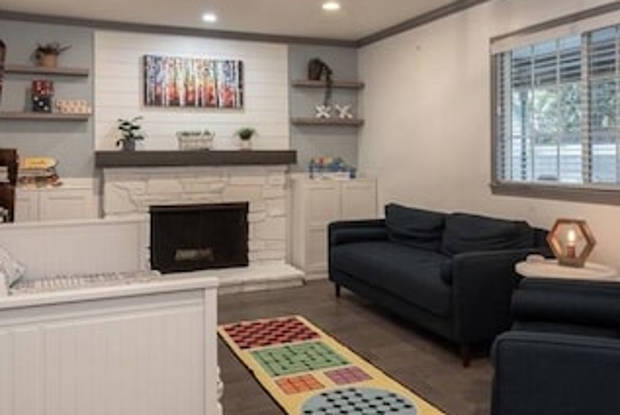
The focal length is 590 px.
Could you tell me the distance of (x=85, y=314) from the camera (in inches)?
73.0

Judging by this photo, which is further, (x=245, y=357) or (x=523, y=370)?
(x=245, y=357)

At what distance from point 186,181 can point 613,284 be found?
14.2ft

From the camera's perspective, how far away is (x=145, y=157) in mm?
5773

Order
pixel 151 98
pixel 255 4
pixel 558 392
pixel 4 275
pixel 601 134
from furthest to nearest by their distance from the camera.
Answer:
pixel 151 98, pixel 255 4, pixel 601 134, pixel 4 275, pixel 558 392

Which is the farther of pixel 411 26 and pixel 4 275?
pixel 411 26

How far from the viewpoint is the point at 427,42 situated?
5.42 metres

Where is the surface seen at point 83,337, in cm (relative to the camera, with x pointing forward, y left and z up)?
(186, 67, -38)

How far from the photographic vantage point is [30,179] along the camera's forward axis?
18.1ft

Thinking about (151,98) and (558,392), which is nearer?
(558,392)

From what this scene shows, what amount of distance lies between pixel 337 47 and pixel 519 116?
2864mm

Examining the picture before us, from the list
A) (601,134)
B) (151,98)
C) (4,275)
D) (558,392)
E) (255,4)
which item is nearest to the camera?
(558,392)

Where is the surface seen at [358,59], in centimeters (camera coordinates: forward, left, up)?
(678, -59, 176)

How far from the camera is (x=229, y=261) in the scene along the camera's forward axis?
6142 millimetres

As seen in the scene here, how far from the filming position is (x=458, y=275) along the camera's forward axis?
363cm

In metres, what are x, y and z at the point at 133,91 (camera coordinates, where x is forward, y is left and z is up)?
(5.91, 1.73, 1.18)

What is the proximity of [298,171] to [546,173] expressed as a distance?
10.1ft

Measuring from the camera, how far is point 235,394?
3383 mm

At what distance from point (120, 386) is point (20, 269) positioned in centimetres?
203

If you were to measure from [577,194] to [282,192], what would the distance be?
3.28 metres

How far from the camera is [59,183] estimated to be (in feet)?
18.5

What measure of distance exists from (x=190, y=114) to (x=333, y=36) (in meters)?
1.79

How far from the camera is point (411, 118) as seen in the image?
575 centimetres
